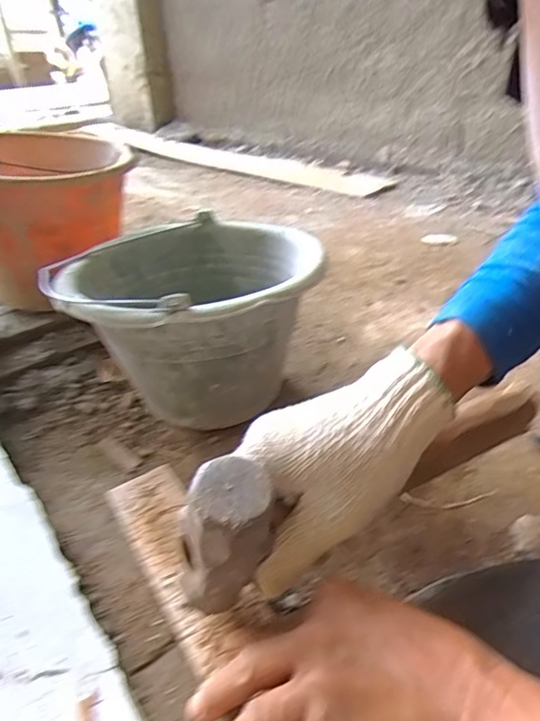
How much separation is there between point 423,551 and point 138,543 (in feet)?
0.733

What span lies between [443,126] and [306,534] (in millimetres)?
1372

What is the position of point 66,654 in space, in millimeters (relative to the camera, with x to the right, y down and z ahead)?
(-137, 197, 345)

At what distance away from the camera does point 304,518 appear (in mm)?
285

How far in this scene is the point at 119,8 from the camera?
2.251 meters

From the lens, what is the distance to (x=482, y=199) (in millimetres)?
1226

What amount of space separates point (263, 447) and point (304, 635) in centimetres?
9.6

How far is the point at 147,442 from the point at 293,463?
29.5 centimetres

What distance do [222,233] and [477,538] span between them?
0.420 m

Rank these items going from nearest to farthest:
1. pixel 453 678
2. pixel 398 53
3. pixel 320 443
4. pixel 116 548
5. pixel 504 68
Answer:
1. pixel 453 678
2. pixel 320 443
3. pixel 116 548
4. pixel 504 68
5. pixel 398 53

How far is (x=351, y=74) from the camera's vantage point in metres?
1.518

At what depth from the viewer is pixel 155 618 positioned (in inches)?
15.02

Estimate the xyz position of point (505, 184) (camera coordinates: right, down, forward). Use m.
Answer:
(0.582, -0.435, 1.274)

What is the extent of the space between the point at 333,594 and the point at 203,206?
1165mm

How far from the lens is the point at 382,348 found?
0.651 meters

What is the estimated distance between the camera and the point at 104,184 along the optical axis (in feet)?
2.092

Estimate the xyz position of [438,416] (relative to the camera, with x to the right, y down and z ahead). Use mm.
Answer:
(96, 32, 294)

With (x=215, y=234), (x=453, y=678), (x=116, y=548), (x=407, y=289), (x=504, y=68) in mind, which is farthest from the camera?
(x=504, y=68)

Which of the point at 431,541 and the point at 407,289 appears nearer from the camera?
the point at 431,541

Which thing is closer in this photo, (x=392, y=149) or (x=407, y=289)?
(x=407, y=289)

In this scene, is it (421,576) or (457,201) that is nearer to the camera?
(421,576)

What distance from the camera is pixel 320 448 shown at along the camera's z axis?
0.925ft

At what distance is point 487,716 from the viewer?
215mm
